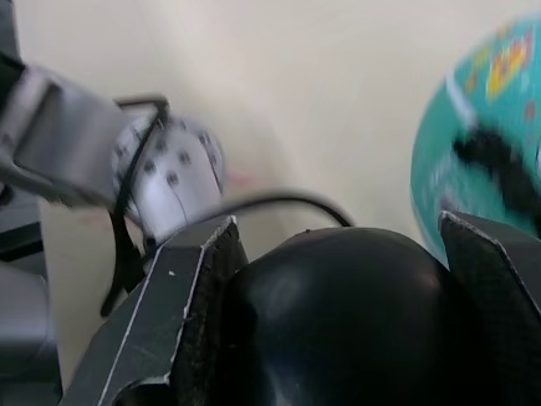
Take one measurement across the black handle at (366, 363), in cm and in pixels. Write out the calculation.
Real size ~ 4.1 cm
Endpoints: (223, 367), (483, 360)
Apparent size = sqrt((483 - 223)**2 + (367 - 360)**2) = 260 px
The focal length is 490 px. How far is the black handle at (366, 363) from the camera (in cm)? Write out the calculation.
Depth = focal length * real size / apparent size = 490 * 4.1 / 260 = 7.7 cm
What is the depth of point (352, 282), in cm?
7.8
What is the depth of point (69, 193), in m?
0.259
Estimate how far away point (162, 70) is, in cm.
39.7
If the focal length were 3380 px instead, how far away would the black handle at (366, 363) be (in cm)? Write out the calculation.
Depth = focal length * real size / apparent size = 3380 * 4.1 / 260 = 53.3 cm
